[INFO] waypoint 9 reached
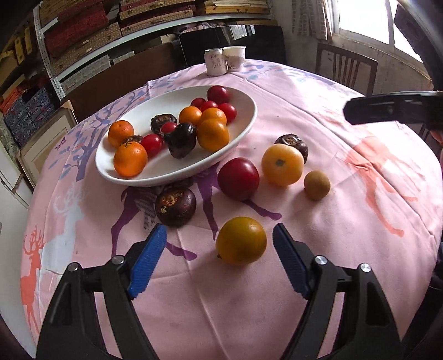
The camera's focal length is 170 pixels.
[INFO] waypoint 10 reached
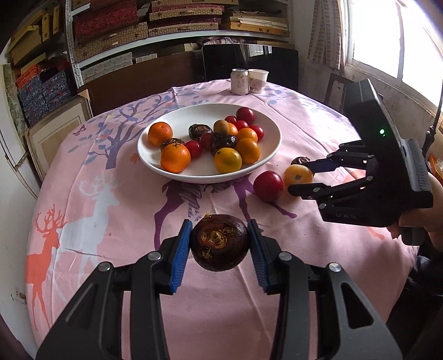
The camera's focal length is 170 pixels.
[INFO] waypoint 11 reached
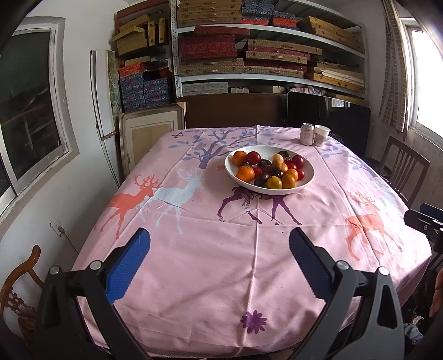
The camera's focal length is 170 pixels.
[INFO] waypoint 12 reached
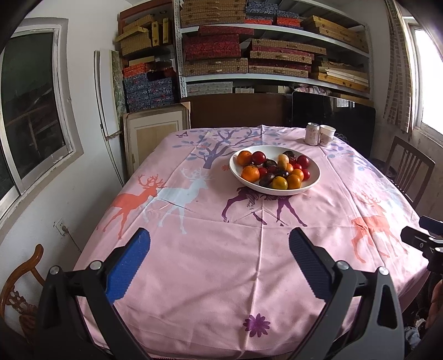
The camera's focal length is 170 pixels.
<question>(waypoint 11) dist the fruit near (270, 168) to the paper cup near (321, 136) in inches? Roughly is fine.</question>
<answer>About 16 inches, straight-line.</answer>
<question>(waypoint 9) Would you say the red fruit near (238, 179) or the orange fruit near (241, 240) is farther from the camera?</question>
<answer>The red fruit.</answer>
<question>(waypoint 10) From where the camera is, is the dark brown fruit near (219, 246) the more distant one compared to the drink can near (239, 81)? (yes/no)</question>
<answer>no</answer>
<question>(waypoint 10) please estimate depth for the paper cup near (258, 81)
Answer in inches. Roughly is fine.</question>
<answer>About 20 inches.</answer>
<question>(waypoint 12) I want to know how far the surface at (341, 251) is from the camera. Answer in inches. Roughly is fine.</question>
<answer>Somewhere near 9 inches.</answer>
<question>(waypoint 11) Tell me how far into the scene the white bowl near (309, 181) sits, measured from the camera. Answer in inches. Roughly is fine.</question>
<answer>15 inches or so.</answer>
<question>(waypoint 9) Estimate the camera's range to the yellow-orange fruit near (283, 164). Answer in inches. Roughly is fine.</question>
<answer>Depth: 6 inches.</answer>
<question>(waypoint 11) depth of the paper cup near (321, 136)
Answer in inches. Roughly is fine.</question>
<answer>24 inches.</answer>
